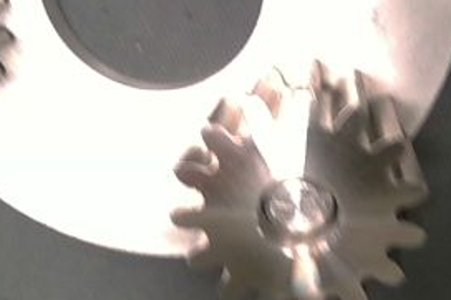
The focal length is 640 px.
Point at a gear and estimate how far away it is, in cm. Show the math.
Pixel: (307, 174)
Opposite edges: (205, 237), (414, 158)
Apparent size = √((414 - 205)² + (237 - 158)²) = 223 px
Real size ≈ 4.5 cm
Depth = focal length · real size / apparent size = 640 · 4.5 / 223 = 12.9 cm
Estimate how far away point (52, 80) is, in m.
0.151
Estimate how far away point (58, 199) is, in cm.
16.3
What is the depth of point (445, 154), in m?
0.161
